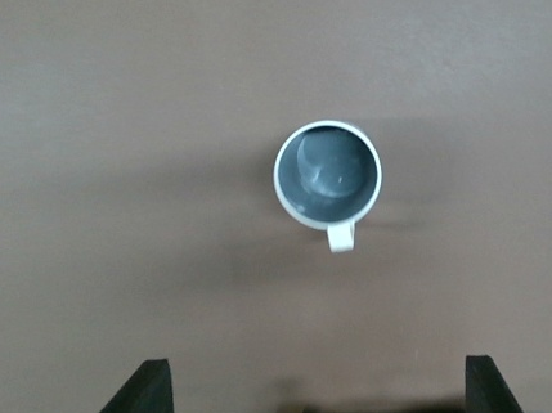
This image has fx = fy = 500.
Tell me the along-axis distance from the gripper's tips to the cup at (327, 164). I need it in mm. 292
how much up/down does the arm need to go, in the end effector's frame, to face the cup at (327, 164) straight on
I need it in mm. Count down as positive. -45
